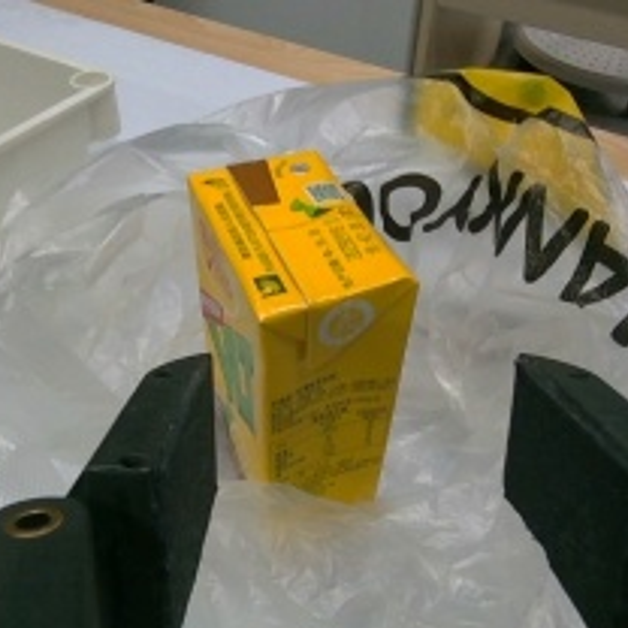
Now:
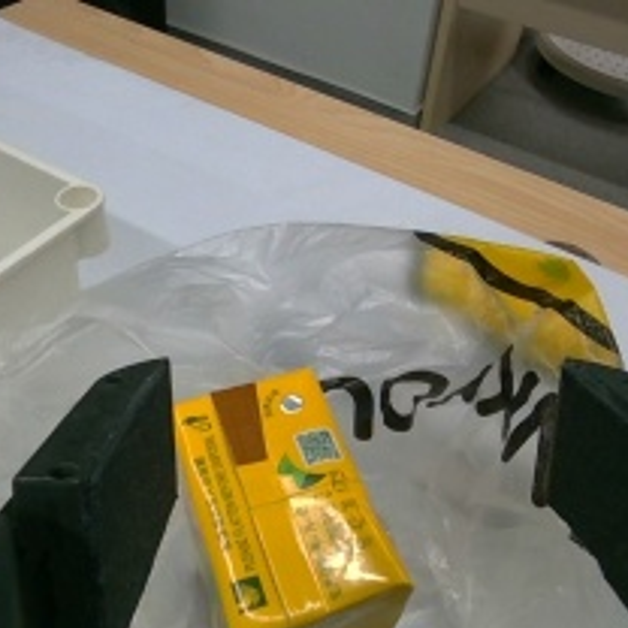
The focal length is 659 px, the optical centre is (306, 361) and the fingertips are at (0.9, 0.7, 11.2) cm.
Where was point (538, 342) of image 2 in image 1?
[521, 145]
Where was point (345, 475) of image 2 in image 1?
[351, 209]
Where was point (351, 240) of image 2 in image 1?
[347, 89]
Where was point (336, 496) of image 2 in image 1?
[344, 221]
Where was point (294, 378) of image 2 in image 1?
[301, 155]
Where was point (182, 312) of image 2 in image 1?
[194, 144]
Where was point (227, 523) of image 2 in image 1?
[247, 243]
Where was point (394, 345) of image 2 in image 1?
[389, 159]
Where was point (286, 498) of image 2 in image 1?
[299, 225]
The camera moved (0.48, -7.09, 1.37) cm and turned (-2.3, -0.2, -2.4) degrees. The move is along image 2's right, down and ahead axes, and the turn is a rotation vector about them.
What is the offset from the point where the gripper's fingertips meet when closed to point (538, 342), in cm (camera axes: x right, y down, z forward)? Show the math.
Match in image 1: (521, 145)
Lens distortion: small
Without the rotation = (521, 145) rotated by (2.3, 0.2, 2.4) degrees = (536, 124)
Shift in y = 124 - 342 = -218 px
Pixels from centre = 124 - 361 = -237 px
Depth = (focal length * move down - pixels from centre * move ahead) / shift = (659 * (-7.09) - (-237) * 1.37) / (-218) = (-4672.31 - (-324.69)) / (-218) = -4347.62 / (-218) = 19.9 cm
Right of the camera = (x - centre x) * depth / focal length = (538 - 306) * 19.9 / 659 = 7.0 cm
Down from the camera = (y - centre y) * depth / focal length = (342 - 361) * 19.9 / 659 = -0.6 cm
From the fingertips = (right, down, depth) - fingertips = (7.0, -0.6, 19.9) - (0.9, 0.7, 11.2) = (6.1, -1.3, 8.7) cm
Between the fingers? no
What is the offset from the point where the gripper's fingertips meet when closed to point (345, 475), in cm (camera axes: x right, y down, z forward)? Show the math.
Match in image 1: (351, 209)
Lens distortion: small
Without the rotation = (351, 209) rotated by (2.3, 0.2, 2.4) degrees = (361, 183)
Shift in y = 183 - 475 = -292 px
Pixels from centre = 183 - 361 = -178 px
Depth = (focal length * move down - pixels from centre * move ahead) / shift = (659 * (-7.09) - (-178) * 1.37) / (-292) = (-4672.31 - (-243.86)) / (-292) = -4428.45 / (-292) = 15.2 cm
Right of the camera = (x - centre x) * depth / focal length = (345 - 306) * 15.2 / 659 = 0.9 cm
Down from the camera = (y - centre y) * depth / focal length = (475 - 361) * 15.2 / 659 = 2.6 cm
From the fingertips = (right, down, depth) - fingertips = (0.9, 2.6, 15.2) - (0.9, 0.7, 11.2) = (0.0, 1.9, 4.0) cm
Between the fingers? no
